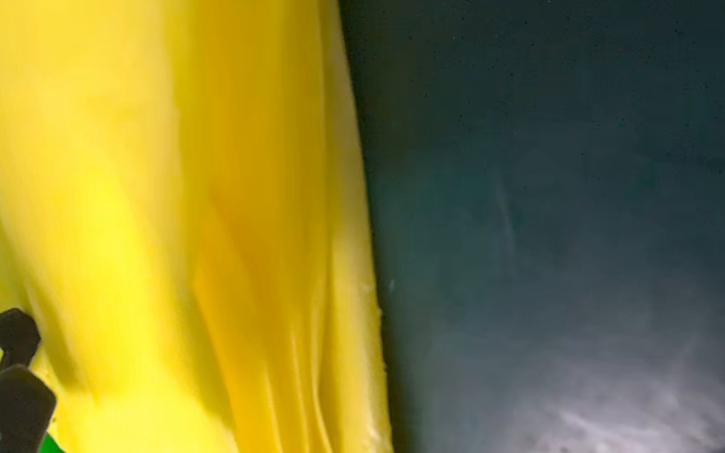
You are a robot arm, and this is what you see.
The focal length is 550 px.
- What depth would a depth sensor at the camera report for the point at (608, 301)?
A: 0.039 meters
B: 0.159 meters
C: 0.079 meters
- C
- The point at (90, 193) and the point at (484, 14): which one is nearer to the camera?
A: the point at (484, 14)
B: the point at (90, 193)
- A
- Could you estimate how far the point at (453, 48) is from the camera?
A: 0.082 meters
B: 0.042 meters
C: 0.011 meters
D: 0.022 meters
- A
- Compute the depth difference, the point at (377, 301) minus the point at (572, 214). Measure in m.
- 0.026 meters
- Find the distance between the point at (453, 48) and the point at (377, 301).
A: 0.044 meters
B: 0.025 meters
- A
- What is the Euclidean distance between the point at (608, 301) and the point at (516, 236)?
A: 0.029 meters
B: 0.014 meters
C: 0.057 meters
D: 0.115 meters
- B
- Find the real distance, not the image one, between the point at (484, 14) and the point at (572, 214).
A: 0.027 meters
B: 0.042 meters
- A
